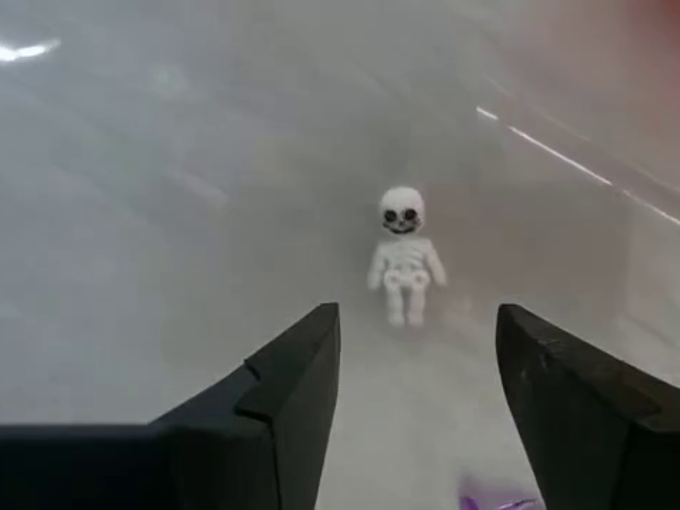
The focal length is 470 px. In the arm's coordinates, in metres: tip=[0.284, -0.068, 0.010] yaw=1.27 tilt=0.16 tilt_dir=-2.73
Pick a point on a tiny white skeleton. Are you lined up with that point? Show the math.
Tiny white skeleton: at (405, 259)
Spot straight below the gripper: (432, 304)
Gap right in the image ≈ -0.007 m
Gap up in the image ≈ 0.012 m
Image right, in the arm's axes = (cos(yaw), sin(yaw)) = (cos(1.27), sin(1.27)) = (0.296, 0.955)
Image up, in the arm's axes = (-sin(yaw), cos(yaw)) = (-0.955, 0.296)
Move = gap right × image right + gap up × image up = -0.007 × (0.296, 0.955) + 0.012 × (-0.955, 0.296) = (-0.014, -0.003) m
Goal = tip + move = (0.284, -0.068) + (-0.014, -0.003) = (0.270, -0.071) m
Length of the move = √((-0.014)² + (-0.003)²) = 0.014 m
Lined up (within 0.02 m)? 0.014 < 0.02, so yes
